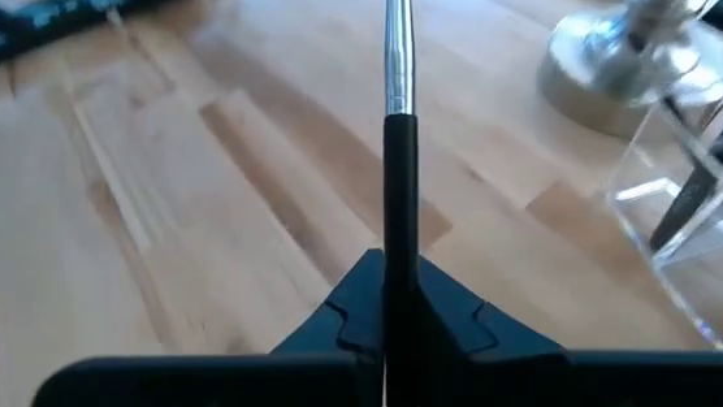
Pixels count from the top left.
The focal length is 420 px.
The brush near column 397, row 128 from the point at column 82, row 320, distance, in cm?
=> ~26.2 centimetres
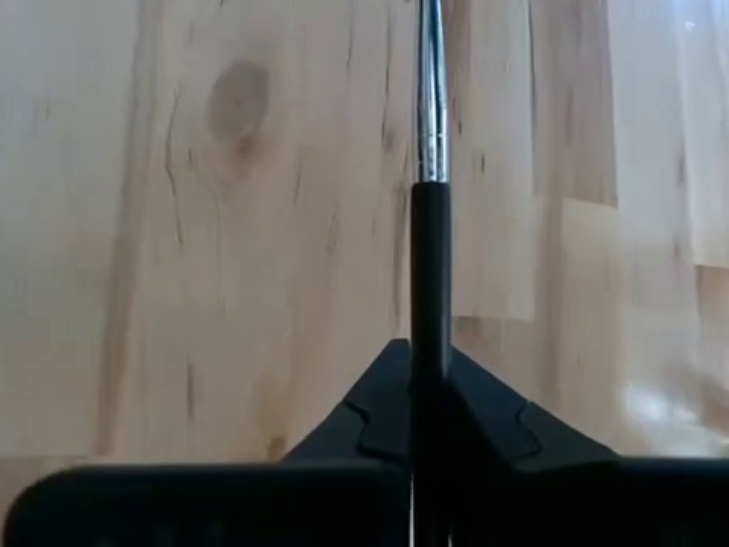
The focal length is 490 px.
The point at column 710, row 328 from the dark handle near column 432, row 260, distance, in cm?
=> ~18.9 centimetres
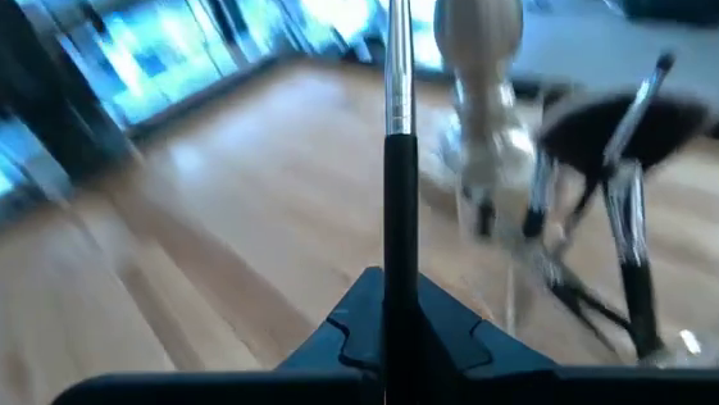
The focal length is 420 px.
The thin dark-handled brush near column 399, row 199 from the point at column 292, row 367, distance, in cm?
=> ~3.8 centimetres
